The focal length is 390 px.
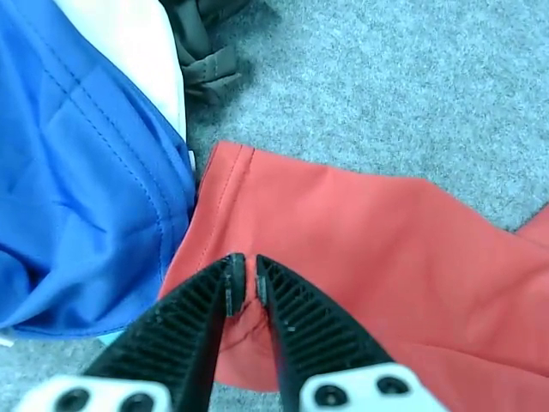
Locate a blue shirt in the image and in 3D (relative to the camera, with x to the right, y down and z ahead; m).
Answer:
(78, 172), at (-0.071, -0.011, 0.150)

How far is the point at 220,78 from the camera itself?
19.7 cm

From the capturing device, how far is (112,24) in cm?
16.2

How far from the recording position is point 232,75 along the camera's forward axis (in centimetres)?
20.1

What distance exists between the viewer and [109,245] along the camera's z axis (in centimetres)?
14.8

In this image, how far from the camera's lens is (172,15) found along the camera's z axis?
0.180 m

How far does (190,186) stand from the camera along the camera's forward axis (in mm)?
176

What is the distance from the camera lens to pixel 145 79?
0.547 ft

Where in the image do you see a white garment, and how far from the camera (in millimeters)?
(129,44), 165 millimeters

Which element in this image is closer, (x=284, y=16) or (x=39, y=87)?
(x=39, y=87)

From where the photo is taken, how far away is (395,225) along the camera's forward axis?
0.654ft

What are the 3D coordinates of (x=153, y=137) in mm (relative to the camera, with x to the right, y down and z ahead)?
(-46, -26, 161)

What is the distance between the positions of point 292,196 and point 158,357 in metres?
0.124

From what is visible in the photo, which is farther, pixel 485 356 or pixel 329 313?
pixel 485 356

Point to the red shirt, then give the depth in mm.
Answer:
[360, 249], 195 mm

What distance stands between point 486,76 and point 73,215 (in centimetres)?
23.7

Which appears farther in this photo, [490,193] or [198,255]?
[490,193]

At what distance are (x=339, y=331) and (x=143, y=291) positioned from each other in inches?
4.18

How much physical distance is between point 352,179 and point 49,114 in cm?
14.1

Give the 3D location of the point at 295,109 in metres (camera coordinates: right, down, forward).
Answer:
(0.018, -0.052, 0.222)
